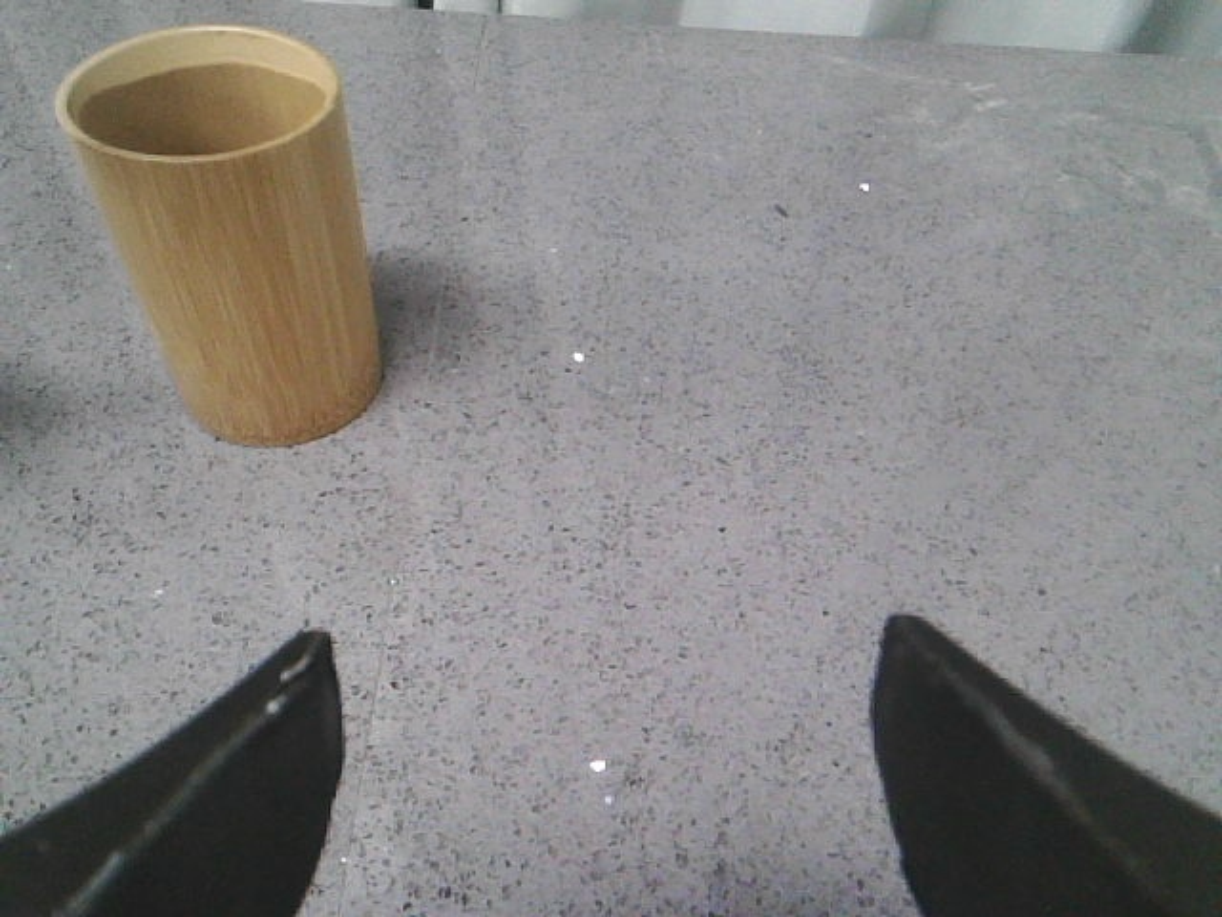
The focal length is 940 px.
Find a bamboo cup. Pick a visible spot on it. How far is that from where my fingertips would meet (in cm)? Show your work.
Where the fingertips would meet: pixel (628, 694), depth ≈ 11.7 cm
Bamboo cup: pixel (226, 230), depth ≈ 28.3 cm
Ahead = object depth − fingertip depth = 28.3 − 11.7 = 16.6 cm
Right of the fingertips ≈ -11.6 cm
Down from the fingertips ≈ -9.4 cm
Total distance = √(ahead² + right² + down²) = √(16.6² + (-11.6)² + (-9.4)²) = 22.3 cm
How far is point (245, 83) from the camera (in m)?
0.319
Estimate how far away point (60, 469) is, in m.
0.350
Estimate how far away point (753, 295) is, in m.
0.442
